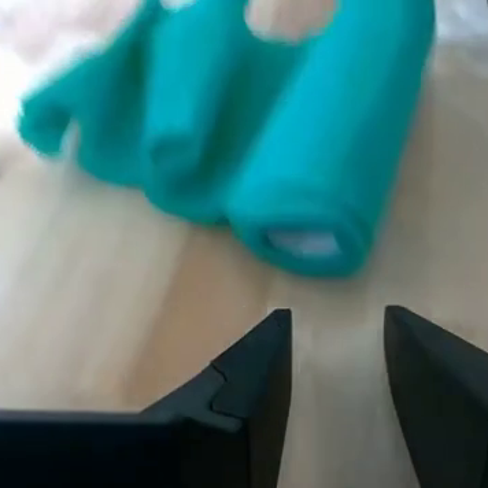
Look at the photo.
<question>What is the green cloth located at (244, 124)'s position relative to the fingertips, in the tool frame?</question>
<answer>Left 0.026 m / up 0.044 m / forward 0.058 m.</answer>
